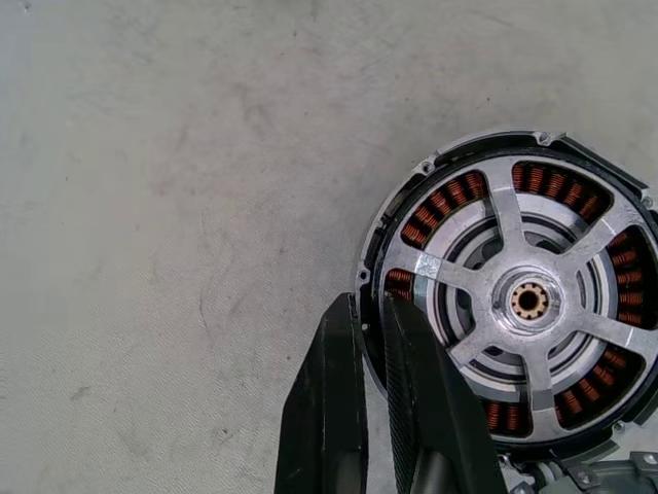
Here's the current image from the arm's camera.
For this image, determine the depth of the housing seen at (381, 238).
0.108 meters
Please give distance of pixel (605, 345) from pixel (62, 204).
0.194 meters
What's the distance from my viewpoint to pixel (467, 373)?
0.106 meters
When you look at this picture and think about how far things are from the camera, which would you say is nearer, the rotor seen at (526, 302) or pixel (305, 174)?
the rotor seen at (526, 302)
Range to pixel (62, 204)?
0.165 meters
Give me the range from the camera to pixel (605, 345).
0.102 meters
